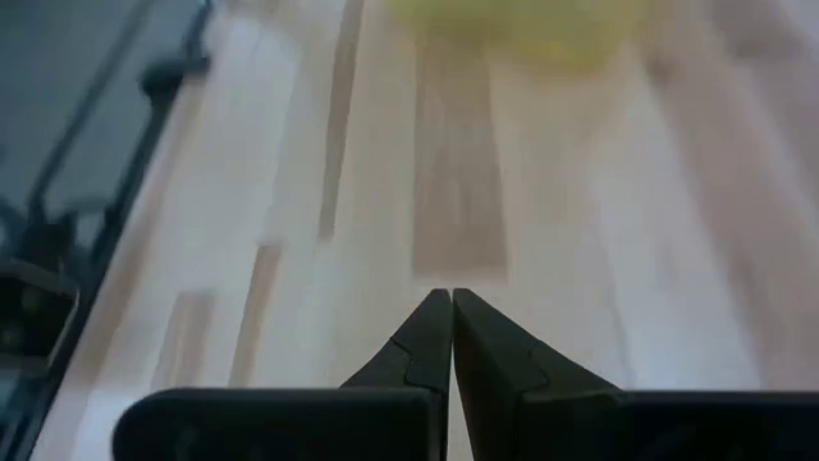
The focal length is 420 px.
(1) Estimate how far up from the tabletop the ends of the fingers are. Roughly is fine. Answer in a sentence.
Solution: The drop is 8 cm.
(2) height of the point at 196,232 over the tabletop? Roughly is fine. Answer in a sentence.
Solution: Its height is 0 cm.
